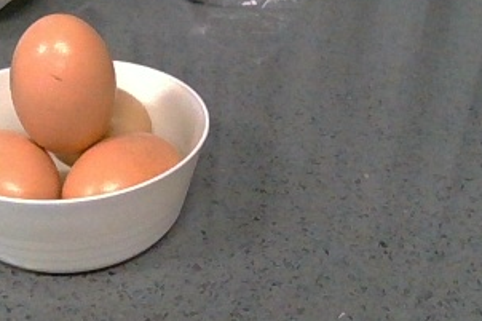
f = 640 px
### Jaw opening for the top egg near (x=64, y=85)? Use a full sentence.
From the image, the width of the top egg near (x=64, y=85) is estimated at 4.2 centimeters.

